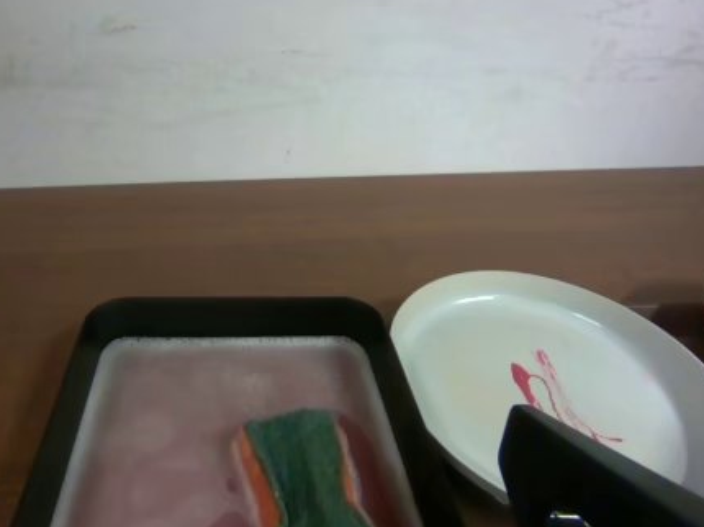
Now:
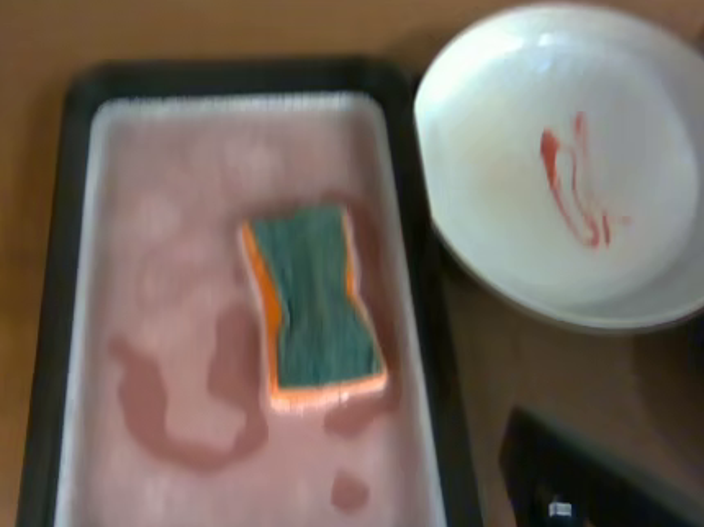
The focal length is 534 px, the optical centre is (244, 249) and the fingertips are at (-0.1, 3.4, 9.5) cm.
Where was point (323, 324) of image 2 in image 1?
[324, 519]
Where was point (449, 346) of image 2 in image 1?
out of view
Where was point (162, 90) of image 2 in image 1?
[167, 332]
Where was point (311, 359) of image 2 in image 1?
out of view
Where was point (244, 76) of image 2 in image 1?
[241, 317]
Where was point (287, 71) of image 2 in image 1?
[278, 313]
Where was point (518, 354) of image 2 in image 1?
out of view
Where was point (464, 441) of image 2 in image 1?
out of view
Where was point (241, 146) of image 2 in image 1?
[237, 373]
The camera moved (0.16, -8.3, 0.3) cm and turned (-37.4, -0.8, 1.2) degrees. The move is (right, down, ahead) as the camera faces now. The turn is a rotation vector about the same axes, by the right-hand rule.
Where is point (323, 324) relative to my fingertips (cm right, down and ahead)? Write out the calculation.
Match in image 1: (324, 519)
Lens distortion: small
With the camera's turn undone = (324, 519) rotated by (37.4, 0.8, -1.2) degrees = (326, 148)
Parallax in y = 148 - 324 = -176 px
Pixels from centre = 148 - 249 = -101 px
Depth = (focal length · move down - pixels from centre · move ahead) / parallax = (534 · (-8.3) - (-101) · 0.3) / (-176) = (-4432.2 - (-30.3)) / (-176) = -4401.9 / (-176) = 25.0 cm
Right of the camera = (x - centre x) · depth / focal length = (323 - 244) · 25.0 / 534 = 3.7 cm
Down from the camera = (y - centre y) · depth / focal length = (324 - 249) · 25.0 / 534 = 3.5 cm
Offset = (right, down, depth) - fingertips = (3.7, 3.5, 25.0) - (-0.1, 3.4, 9.5) = (3.8, 0.1, 15.5) cm
Is that point where the fingertips would close? no
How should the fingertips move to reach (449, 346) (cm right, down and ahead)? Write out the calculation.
Match in image 1: out of view, so can't triangulate
Depth ≈ 25.0 cm
Right of the camera = (x - centre x) · depth / focal length = (449 - 244) · 25.0 / 534 = 9.6 cm
Down from the camera = (y - centre y) · depth / focal length = (346 - 249) · 25.0 / 534 = 4.5 cm
Offset = (right, down, depth) - fingertips = (9.6, 4.5, 25.0) - (-0.1, 3.4, 9.5) = (9.7, 1.1, 15.5) cm
Is that point where the fingertips would close? no
